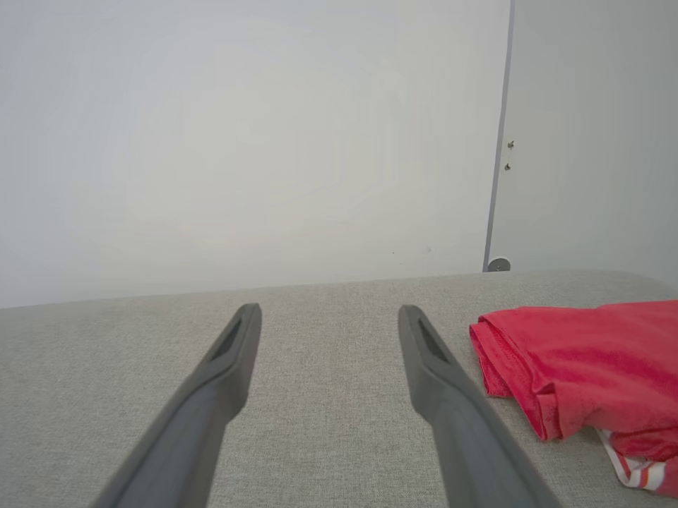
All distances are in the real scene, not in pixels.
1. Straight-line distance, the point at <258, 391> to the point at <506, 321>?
The Euclidean distance from the point at <258, 391> to the point at <506, 321> measures 21.3 cm.
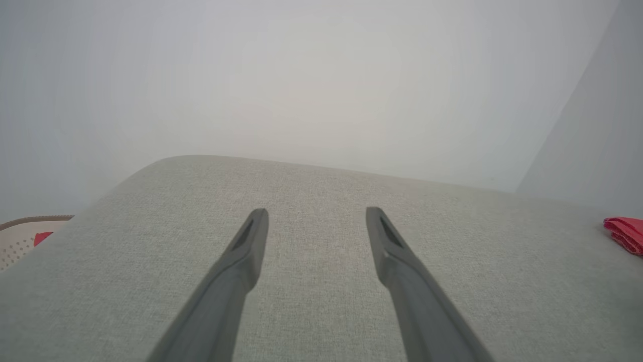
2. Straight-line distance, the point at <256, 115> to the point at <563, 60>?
The Euclidean distance from the point at <256, 115> to the point at <563, 60> measures 81.4 cm.
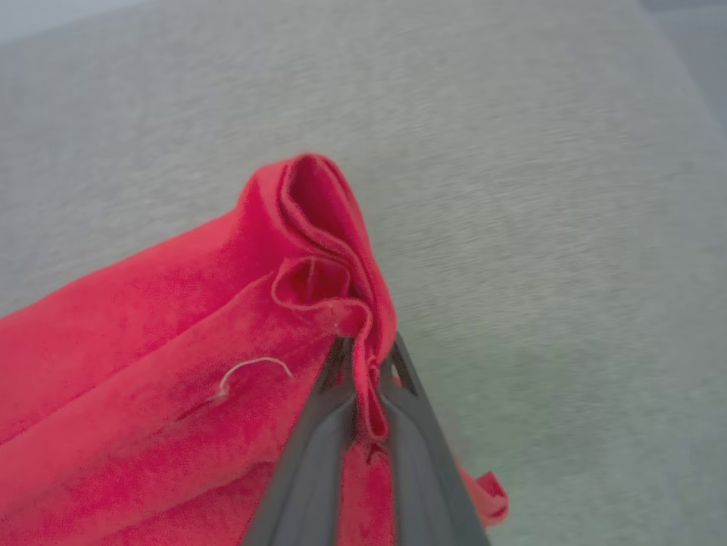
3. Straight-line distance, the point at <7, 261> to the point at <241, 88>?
The Euclidean distance from the point at <7, 261> to the point at <241, 88> measures 14.5 cm.
